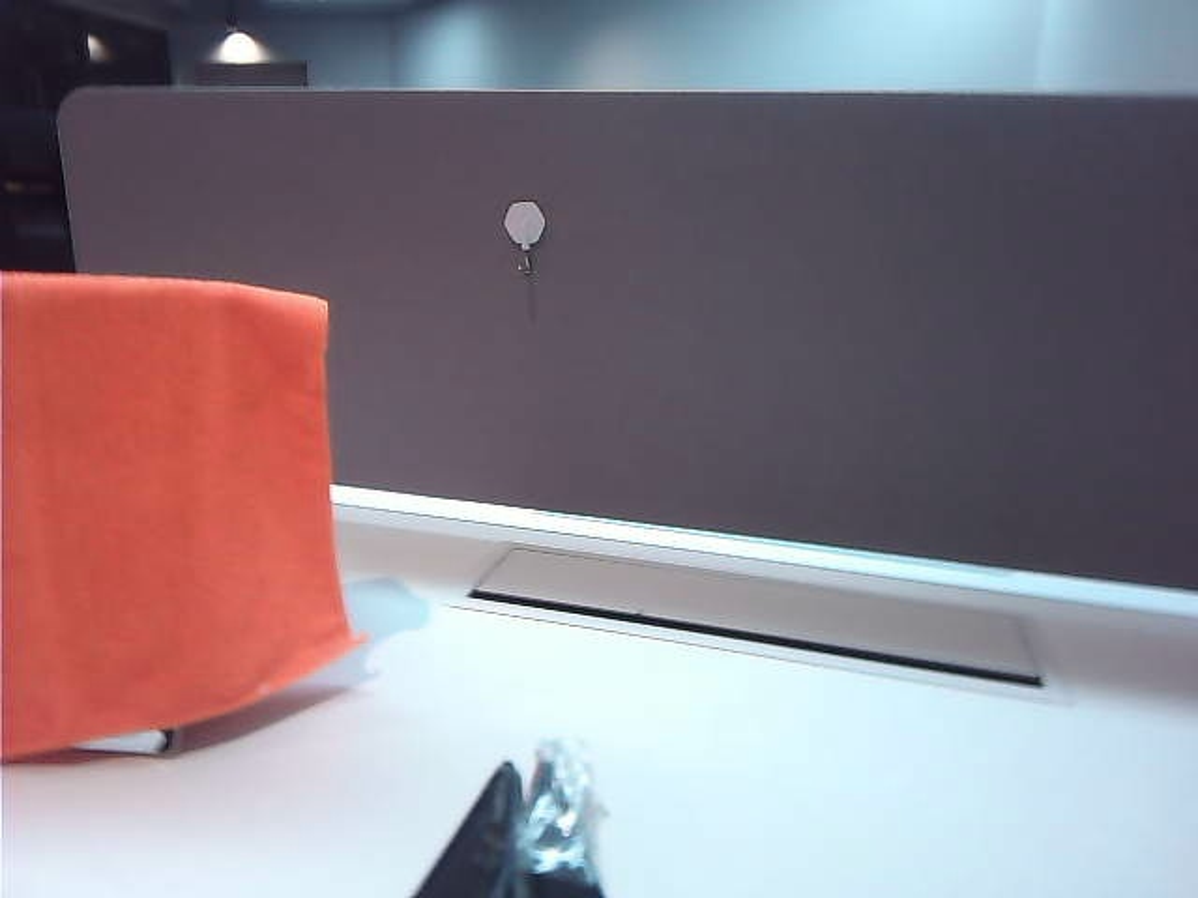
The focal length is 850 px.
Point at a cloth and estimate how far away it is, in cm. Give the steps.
Pixel: (160, 507)
Edges: (189, 281), (189, 724)
Span in pixels = 724 - 281 = 443 px
Real span ~ 21.8 cm
Distance from the camera = focal length * real span / span in pixels = 850 * 21.8 / 443 = 41.8 cm
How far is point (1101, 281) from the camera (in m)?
0.55
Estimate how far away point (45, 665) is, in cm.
40.6
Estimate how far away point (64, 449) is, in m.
0.42
